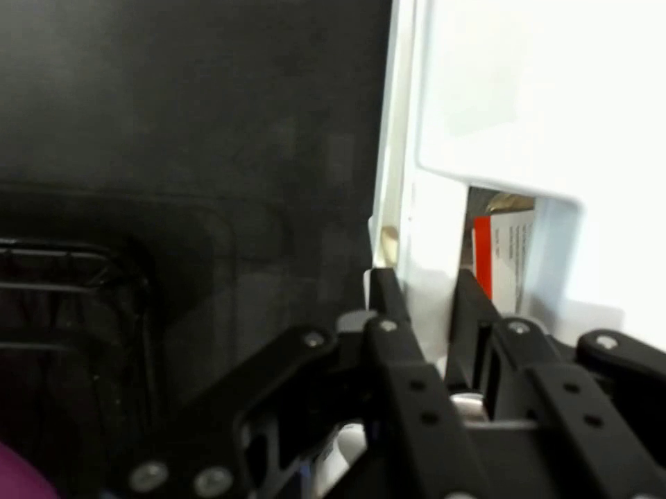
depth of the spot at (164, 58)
Around 24.9 centimeters.
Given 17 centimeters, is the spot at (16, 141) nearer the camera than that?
No.
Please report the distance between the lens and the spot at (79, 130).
Around 26.3 centimeters.
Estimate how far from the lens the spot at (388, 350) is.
Around 11.4 centimeters.
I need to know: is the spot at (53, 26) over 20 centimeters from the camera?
Yes.
